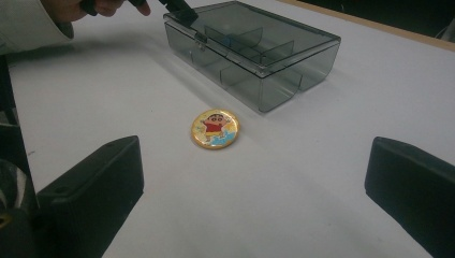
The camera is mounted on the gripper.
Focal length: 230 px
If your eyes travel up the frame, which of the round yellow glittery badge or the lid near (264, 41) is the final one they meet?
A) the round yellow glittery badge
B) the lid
B
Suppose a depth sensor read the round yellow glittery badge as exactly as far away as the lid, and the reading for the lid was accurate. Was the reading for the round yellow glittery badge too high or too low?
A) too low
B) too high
B
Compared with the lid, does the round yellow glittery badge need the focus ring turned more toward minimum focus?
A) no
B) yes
B
